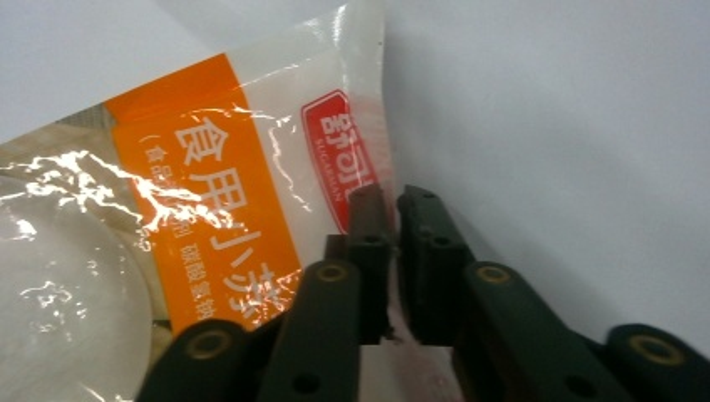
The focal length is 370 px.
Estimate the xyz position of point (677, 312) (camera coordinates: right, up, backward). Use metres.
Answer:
(0.097, -0.034, -0.109)

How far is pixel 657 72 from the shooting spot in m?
0.13

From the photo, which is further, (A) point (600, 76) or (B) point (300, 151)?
(A) point (600, 76)

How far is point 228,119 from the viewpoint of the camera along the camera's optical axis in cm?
10.3

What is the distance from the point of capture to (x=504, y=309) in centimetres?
6.2

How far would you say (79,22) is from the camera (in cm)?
13.2

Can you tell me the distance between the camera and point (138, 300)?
0.282 feet

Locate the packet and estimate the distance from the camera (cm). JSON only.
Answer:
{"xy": [210, 218], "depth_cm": 10.2}

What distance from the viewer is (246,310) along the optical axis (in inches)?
3.28

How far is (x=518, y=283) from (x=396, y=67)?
8.8 centimetres

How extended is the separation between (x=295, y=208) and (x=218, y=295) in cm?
2.7

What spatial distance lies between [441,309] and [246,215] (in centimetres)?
5.9

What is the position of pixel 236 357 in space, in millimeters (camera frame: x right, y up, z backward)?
(-18, -24, -55)

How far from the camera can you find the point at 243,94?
0.09m

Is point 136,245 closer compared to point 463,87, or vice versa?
point 136,245

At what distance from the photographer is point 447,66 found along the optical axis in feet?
0.42

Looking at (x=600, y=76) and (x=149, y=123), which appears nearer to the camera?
(x=149, y=123)

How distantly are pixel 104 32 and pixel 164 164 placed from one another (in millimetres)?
71
